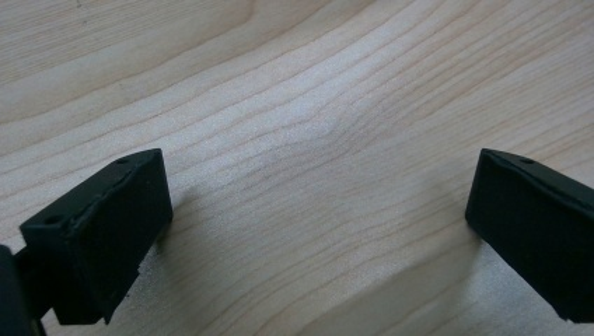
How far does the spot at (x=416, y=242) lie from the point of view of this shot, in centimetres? 9.5 cm
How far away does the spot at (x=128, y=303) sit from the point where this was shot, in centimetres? 8.8 cm
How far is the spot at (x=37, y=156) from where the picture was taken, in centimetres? 10.5 cm
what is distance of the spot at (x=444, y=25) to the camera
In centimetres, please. 13.0 cm
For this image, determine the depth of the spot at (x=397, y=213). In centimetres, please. 9.9 cm
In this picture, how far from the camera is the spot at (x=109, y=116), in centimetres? 11.1 cm
